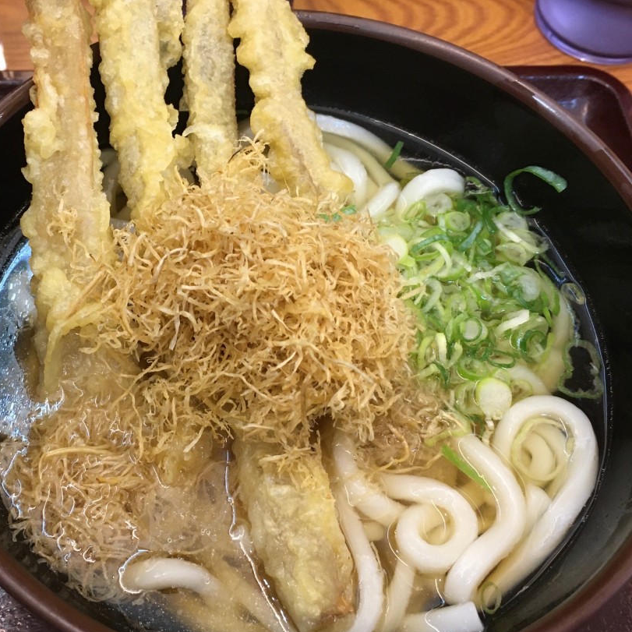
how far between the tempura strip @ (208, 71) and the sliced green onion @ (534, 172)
Approximately 10.6 centimeters.
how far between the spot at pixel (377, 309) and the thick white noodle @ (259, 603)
Approximately 8.5 centimeters.
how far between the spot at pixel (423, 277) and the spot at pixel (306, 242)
Approximately 4.6 centimeters.
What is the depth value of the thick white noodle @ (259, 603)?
27.1 centimeters or so.
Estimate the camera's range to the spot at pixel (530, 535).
The spot at pixel (530, 535) sits about 27.9 centimeters away.
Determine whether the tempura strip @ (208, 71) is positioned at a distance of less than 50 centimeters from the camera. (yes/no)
yes
